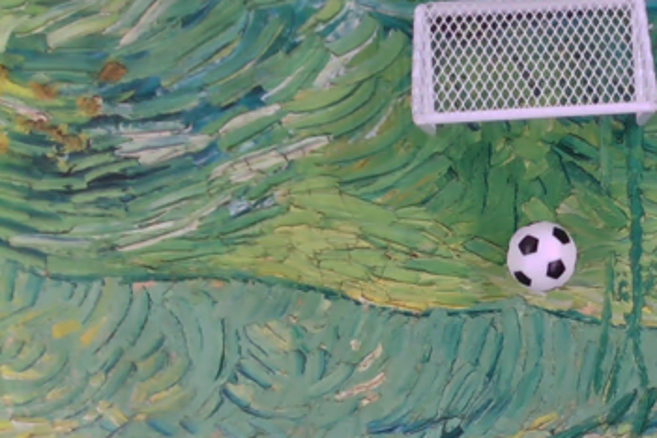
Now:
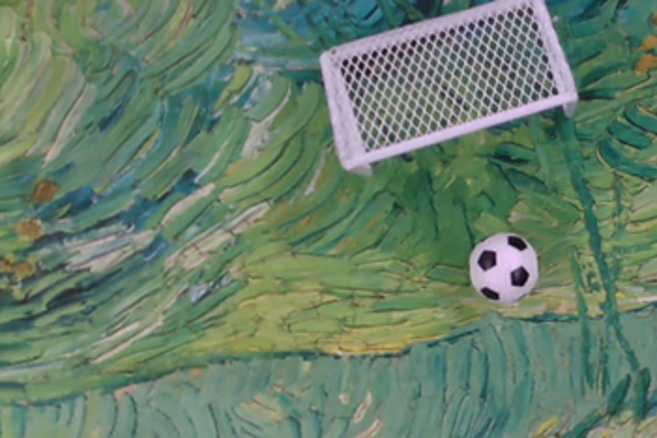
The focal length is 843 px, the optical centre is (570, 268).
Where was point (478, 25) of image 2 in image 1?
[576, 14]
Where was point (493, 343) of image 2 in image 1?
[511, 327]
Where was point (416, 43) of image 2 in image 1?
[512, 18]
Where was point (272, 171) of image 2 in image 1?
[339, 107]
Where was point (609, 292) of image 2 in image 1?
[636, 305]
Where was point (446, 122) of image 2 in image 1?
[523, 101]
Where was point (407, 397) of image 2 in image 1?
[415, 359]
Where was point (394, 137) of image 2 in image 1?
[469, 104]
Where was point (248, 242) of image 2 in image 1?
[298, 170]
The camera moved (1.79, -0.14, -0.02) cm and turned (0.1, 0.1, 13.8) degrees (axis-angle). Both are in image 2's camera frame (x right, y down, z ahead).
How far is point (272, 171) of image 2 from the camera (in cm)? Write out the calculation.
Same point in image 1: (339, 107)
Lens distortion: small
Corrected for the turn = (339, 107) rotated by (-0.1, -0.1, -13.8) degrees = (306, 168)
Disparity in x = 306 - 272 = 34 px
Pixels from centre = 306 - 570 = -264 px
Depth = (focal length · move right - pixels from centre · move ahead) / disparity = (843 · 1.79 - (-264) · (-0.02)) / 34 = (1508.97 - 5.28) / 34 = 1503.69 / 34 = 44.2 cm
